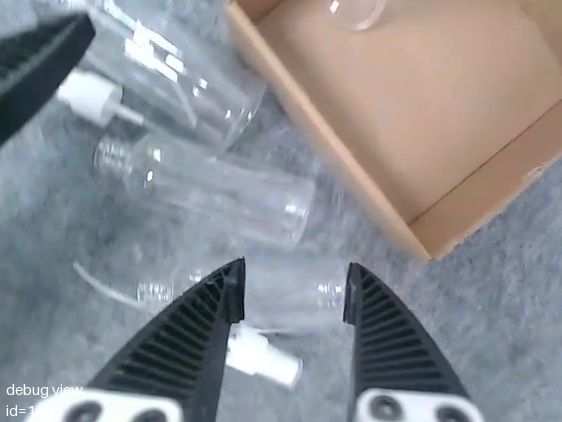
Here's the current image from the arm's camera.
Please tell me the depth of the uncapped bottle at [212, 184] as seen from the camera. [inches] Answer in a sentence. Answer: From where the picture was taken, the uncapped bottle at [212, 184] is about 9.6 inches away.
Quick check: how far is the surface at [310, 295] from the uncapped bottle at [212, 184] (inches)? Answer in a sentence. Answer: Measured in 3D, the distance from the surface at [310, 295] to the uncapped bottle at [212, 184] is 3.7 inches.
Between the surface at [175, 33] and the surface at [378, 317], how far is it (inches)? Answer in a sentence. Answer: Measured in 3D, the distance from the surface at [378, 317] to the surface at [175, 33] is 8.2 inches.
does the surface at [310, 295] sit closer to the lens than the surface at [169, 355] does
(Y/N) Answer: N.
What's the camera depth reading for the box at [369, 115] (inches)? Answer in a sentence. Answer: The range from the camera to the box at [369, 115] is 9.8 inches.
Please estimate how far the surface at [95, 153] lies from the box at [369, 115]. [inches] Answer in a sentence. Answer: Going straight from the surface at [95, 153] to the box at [369, 115] covers 6.6 inches.
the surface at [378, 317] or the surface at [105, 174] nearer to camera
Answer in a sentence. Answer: Of the surface at [378, 317] and the surface at [105, 174], nearest the camera position is the surface at [378, 317].
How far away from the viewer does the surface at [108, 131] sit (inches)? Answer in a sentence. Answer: By my estimate, the surface at [108, 131] is 9.3 inches from the camera.
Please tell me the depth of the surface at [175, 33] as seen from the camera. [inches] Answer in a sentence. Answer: In this image, the depth of the surface at [175, 33] is roughly 9.3 inches.
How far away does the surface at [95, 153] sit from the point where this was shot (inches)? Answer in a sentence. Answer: Relative to the camera, the surface at [95, 153] sits at a depth of 9.3 inches.
